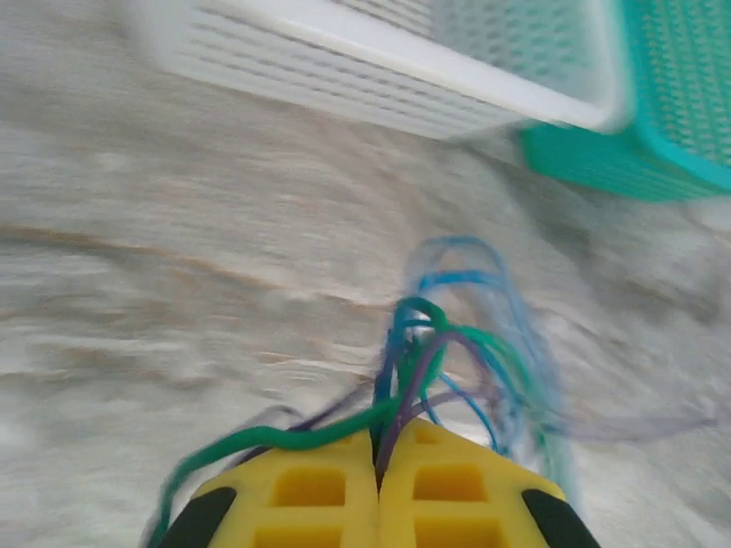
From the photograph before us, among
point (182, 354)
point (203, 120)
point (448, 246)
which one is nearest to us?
point (182, 354)

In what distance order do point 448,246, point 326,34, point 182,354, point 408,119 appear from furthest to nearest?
point 448,246
point 408,119
point 182,354
point 326,34

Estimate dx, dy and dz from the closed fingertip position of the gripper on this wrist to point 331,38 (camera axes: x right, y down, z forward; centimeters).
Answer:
(-1.4, -11.2, 5.1)

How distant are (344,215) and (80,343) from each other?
143mm

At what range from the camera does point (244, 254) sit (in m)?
0.222

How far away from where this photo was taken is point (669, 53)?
0.452 m

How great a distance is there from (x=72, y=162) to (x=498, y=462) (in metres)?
0.206

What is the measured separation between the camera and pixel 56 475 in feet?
0.545

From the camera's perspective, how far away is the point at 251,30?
0.536 feet

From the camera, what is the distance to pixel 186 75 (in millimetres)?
215

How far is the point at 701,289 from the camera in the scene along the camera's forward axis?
47.5 cm

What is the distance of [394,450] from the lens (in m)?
0.075

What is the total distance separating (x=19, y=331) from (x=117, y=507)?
7.8 centimetres

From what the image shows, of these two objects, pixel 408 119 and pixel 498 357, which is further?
pixel 498 357

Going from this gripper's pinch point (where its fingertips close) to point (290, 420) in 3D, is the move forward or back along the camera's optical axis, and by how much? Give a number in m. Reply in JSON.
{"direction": "forward", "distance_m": 0.124}

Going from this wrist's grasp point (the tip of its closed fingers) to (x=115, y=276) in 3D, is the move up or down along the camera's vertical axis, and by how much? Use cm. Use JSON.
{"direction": "up", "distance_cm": 3.4}

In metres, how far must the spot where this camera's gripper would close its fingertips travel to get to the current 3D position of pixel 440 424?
0.181

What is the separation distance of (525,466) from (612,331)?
15.1cm

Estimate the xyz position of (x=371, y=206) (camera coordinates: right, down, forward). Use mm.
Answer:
(0, -41, 269)

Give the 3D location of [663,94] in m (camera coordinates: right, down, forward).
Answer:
(0.299, -0.185, 0.454)

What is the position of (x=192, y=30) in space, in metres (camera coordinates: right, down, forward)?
(-0.067, -0.092, 0.167)

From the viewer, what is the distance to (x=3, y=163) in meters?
0.177

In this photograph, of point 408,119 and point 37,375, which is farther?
point 408,119

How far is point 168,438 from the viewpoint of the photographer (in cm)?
18.8

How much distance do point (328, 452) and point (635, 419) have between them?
0.377 meters

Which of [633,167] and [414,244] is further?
[633,167]

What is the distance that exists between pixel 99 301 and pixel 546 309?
11.26 inches
